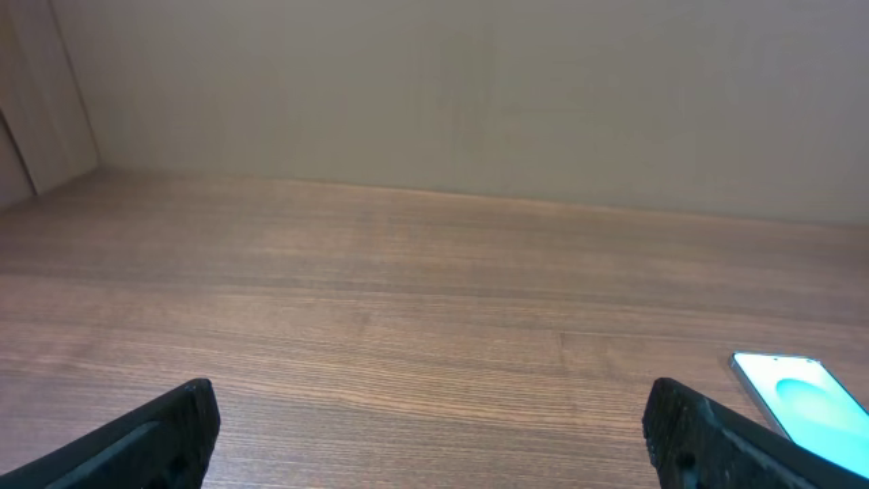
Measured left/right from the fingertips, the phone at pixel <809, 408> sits 26.9cm to the right.
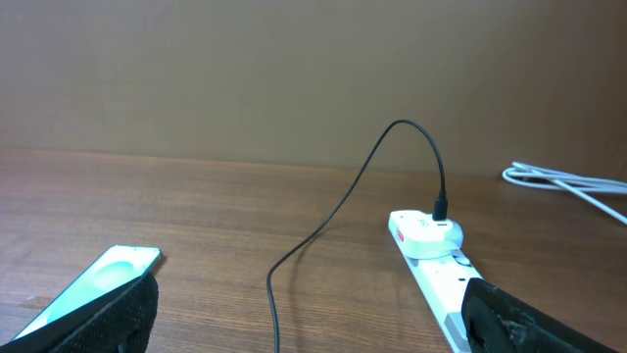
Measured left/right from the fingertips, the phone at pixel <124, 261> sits 21.6cm to the left.
